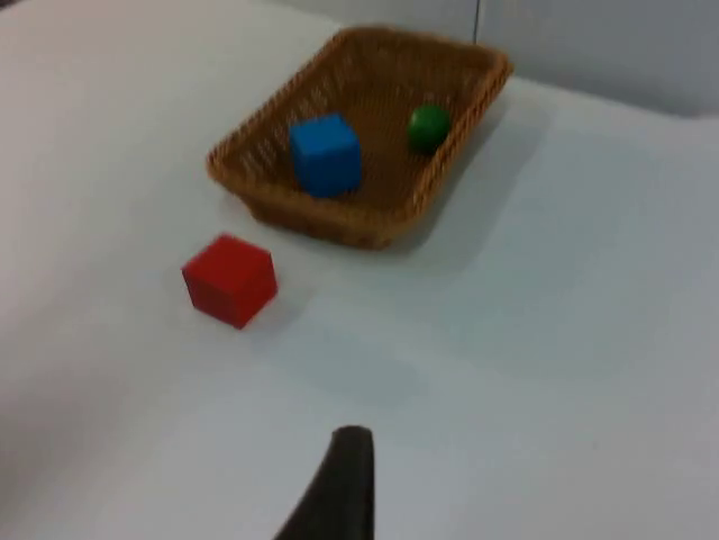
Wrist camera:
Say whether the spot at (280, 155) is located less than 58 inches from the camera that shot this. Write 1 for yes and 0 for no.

1

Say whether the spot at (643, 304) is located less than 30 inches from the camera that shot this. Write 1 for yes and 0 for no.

1

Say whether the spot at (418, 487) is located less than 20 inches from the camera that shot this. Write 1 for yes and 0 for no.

1

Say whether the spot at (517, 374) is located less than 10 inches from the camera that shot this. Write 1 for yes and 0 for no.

0

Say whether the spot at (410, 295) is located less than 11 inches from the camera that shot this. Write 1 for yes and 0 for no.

0

